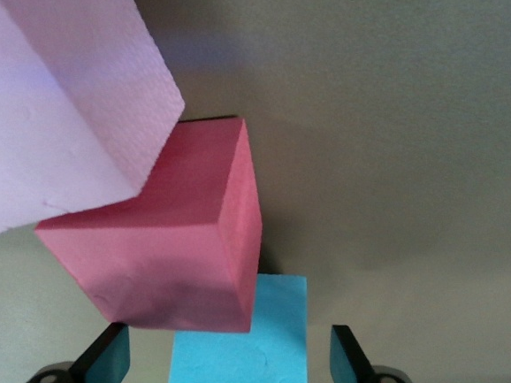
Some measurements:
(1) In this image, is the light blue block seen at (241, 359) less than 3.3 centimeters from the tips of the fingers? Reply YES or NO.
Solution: YES
